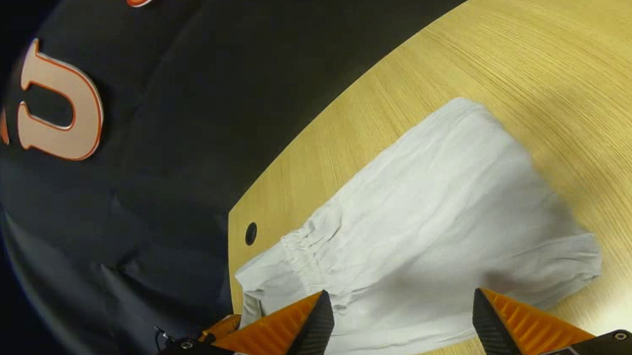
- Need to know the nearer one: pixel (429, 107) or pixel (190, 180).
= pixel (429, 107)
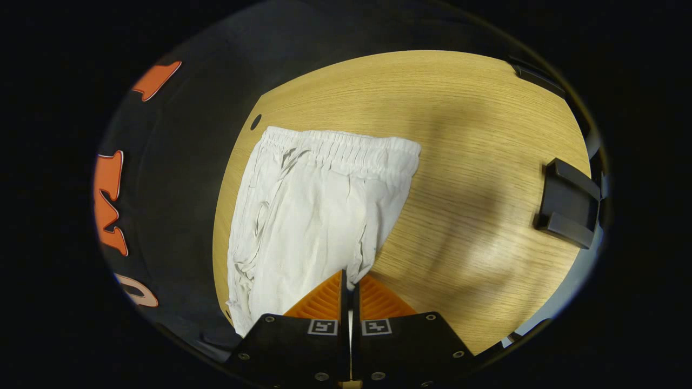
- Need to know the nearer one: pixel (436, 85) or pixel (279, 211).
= pixel (436, 85)
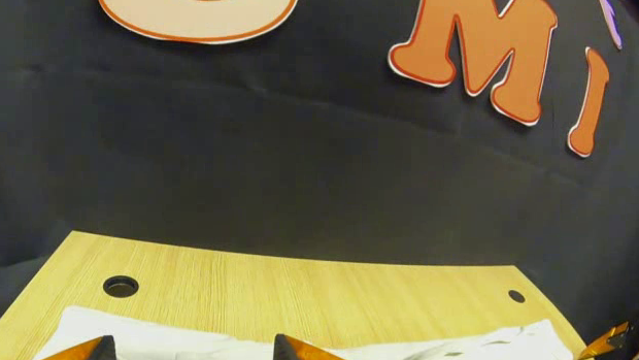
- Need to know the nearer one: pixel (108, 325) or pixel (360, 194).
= pixel (108, 325)
